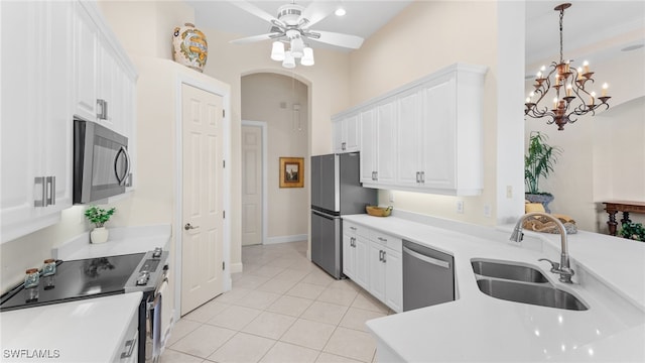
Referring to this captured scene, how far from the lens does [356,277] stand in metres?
3.62

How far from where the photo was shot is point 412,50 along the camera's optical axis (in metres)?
3.61

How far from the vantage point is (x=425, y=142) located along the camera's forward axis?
114 inches

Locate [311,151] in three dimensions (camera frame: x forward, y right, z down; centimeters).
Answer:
(481, -18, -49)

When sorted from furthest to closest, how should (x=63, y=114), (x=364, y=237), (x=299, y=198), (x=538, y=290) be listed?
(x=299, y=198) > (x=364, y=237) > (x=538, y=290) > (x=63, y=114)

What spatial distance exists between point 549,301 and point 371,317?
178 centimetres

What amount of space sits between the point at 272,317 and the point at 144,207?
5.50 feet

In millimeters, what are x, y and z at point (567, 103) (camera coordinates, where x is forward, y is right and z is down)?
(3521, 2984, -950)

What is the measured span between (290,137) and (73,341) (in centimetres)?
540

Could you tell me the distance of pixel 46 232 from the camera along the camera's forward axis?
1864 millimetres

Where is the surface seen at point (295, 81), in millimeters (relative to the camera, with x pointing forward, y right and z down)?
(6129, -565, -2122)

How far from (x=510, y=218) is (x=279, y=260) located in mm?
3501

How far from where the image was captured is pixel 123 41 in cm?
295

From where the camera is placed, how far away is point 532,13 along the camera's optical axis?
3.62 m

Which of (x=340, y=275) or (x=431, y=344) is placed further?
(x=340, y=275)

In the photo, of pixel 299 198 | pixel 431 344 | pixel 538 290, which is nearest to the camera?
pixel 431 344

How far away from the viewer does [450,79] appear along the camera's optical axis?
261 cm

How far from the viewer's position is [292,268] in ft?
14.8

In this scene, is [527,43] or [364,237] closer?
[364,237]

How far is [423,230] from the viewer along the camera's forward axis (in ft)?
9.87

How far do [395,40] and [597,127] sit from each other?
365 centimetres

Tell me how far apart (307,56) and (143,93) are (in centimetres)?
161

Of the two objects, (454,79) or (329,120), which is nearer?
(454,79)
